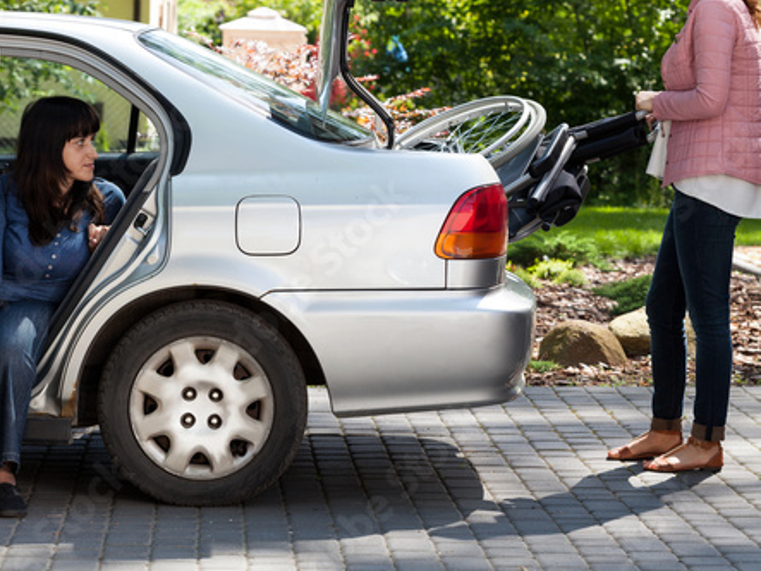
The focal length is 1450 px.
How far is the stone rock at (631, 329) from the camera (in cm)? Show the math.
Endpoints: (624, 313), (641, 356)
Physical size ~ 26.4 cm
Apparent size = sqrt((641 - 624)**2 + (356 - 313)**2) = 46 px
Depth = focal length * physical size / apparent size = 1450 * 26.4 / 46 = 832.2 cm
